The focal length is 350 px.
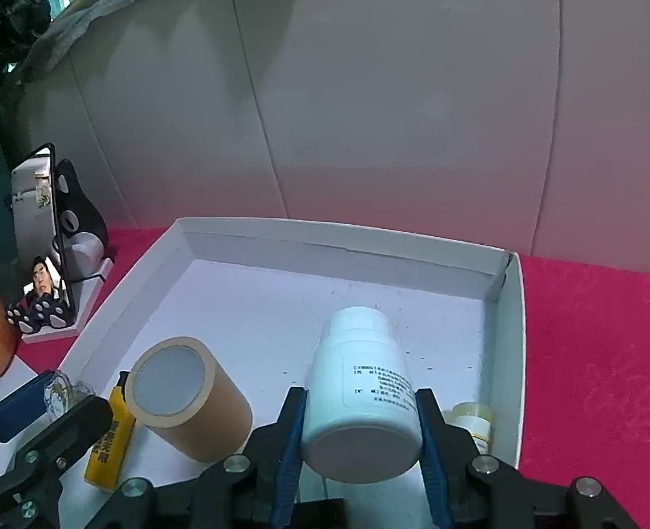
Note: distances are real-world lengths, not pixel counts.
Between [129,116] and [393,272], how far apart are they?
0.27 m

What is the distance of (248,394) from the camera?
7.37 inches

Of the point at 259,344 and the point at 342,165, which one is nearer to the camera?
the point at 259,344

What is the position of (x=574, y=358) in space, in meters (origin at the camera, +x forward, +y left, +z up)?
(0.161, -0.144, -0.051)

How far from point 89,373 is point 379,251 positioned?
0.704ft

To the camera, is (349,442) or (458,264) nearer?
(349,442)

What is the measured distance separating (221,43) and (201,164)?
0.11 meters

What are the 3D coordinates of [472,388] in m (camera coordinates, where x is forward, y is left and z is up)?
(0.164, -0.077, -0.064)

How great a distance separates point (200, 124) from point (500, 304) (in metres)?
0.25

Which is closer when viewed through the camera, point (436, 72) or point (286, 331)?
point (436, 72)

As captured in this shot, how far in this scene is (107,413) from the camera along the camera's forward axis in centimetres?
12.5

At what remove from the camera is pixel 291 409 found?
0.10 meters

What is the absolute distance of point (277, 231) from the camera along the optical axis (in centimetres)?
24.0

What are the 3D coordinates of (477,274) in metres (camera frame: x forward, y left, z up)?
(0.196, -0.091, -0.005)

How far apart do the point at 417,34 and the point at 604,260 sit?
208 mm

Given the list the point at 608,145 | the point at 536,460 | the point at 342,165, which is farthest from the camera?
the point at 342,165

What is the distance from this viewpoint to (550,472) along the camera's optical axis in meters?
0.12

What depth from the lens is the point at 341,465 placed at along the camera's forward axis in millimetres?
92

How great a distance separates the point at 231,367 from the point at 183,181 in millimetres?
182

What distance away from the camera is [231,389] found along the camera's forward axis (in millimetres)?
158

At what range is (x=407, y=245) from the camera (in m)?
0.21

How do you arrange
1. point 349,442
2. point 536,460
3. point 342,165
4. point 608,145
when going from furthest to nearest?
point 342,165, point 608,145, point 536,460, point 349,442

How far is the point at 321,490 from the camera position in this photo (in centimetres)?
14.0
